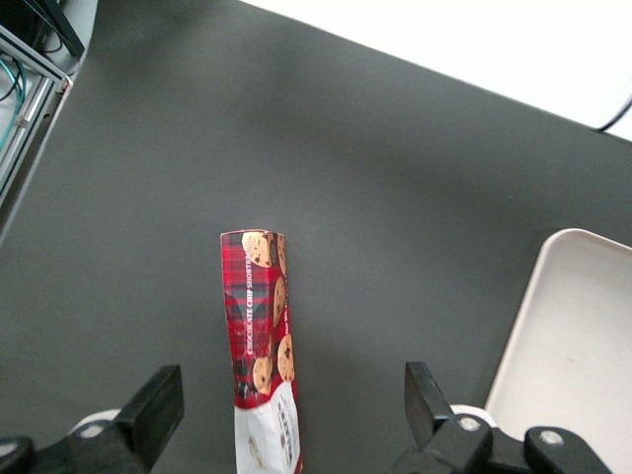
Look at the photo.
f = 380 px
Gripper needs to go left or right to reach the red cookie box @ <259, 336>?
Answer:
left
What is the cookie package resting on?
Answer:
The grey tabletop
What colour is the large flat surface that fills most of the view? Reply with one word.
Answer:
Grey
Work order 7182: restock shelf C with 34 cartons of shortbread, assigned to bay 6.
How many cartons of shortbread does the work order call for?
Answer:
34 cartons
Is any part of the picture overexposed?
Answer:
Yes, the area at the top right is washed out to bright white.
